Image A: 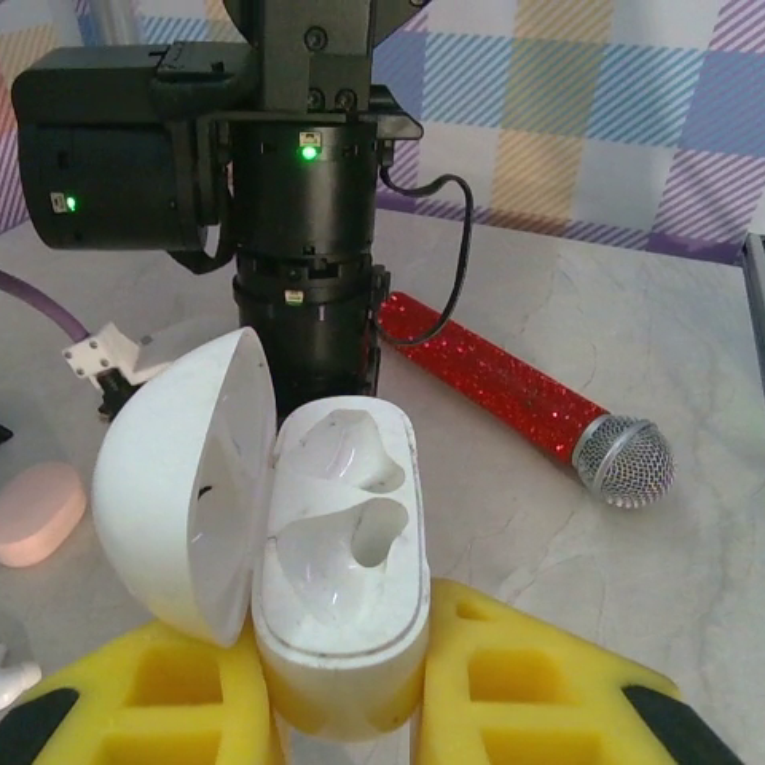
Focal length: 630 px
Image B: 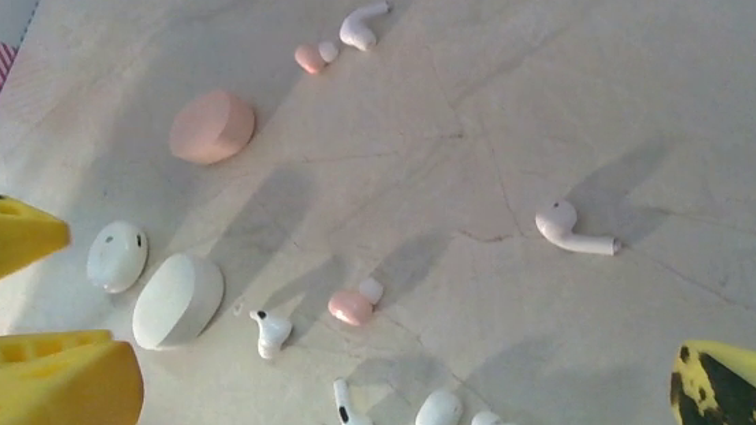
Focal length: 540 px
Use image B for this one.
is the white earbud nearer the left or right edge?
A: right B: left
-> A
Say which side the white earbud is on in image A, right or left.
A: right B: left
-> B
